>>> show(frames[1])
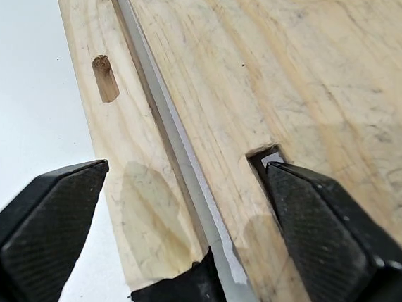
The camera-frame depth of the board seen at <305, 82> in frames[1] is 105 millimetres.
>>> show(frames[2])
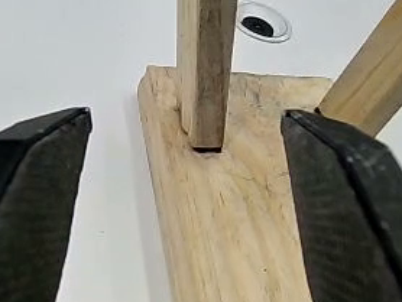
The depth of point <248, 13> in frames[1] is 123 millimetres.
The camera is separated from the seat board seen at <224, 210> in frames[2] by 206 millimetres.
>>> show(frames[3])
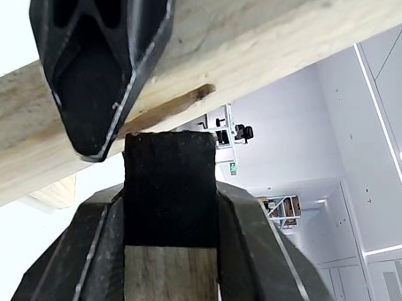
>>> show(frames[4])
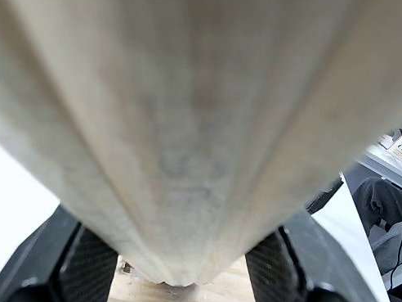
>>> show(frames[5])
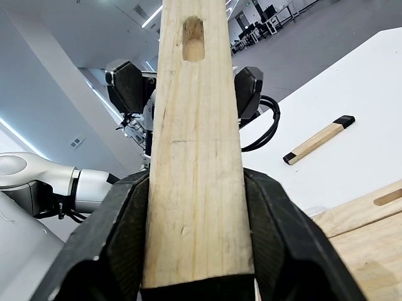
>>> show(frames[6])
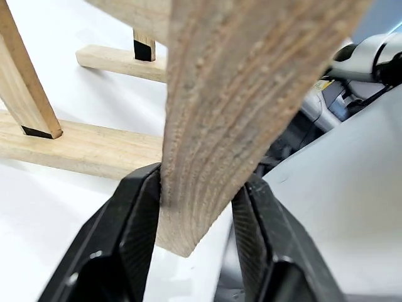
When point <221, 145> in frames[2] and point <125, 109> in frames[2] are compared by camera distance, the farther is point <125, 109> in frames[2].
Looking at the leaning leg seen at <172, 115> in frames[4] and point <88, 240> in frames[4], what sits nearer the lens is the leaning leg seen at <172, 115> in frames[4].
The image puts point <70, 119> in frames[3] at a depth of 65 millimetres.
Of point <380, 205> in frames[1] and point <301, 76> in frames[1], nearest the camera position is point <380, 205> in frames[1].
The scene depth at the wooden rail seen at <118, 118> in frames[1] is 118 millimetres.
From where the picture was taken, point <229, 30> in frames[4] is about 29 millimetres away.
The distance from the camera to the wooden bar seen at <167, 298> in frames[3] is 81 millimetres.
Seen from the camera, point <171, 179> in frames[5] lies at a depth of 82 millimetres.
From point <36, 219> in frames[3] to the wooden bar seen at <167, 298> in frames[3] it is 163 millimetres.
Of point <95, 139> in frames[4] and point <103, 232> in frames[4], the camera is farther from point <103, 232> in frames[4].
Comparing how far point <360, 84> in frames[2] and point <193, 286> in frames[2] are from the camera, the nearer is point <193, 286> in frames[2].
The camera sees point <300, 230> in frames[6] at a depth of 59 millimetres.
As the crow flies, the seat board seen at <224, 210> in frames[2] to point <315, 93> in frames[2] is 114 millimetres.
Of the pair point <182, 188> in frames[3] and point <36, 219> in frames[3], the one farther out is point <36, 219> in frames[3].
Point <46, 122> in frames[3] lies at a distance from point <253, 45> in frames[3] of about 63 millimetres.
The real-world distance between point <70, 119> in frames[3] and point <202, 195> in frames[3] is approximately 44 millimetres.
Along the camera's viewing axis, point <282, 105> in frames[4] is 36 millimetres out.
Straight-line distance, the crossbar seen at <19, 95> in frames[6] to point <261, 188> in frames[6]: 144 millimetres.
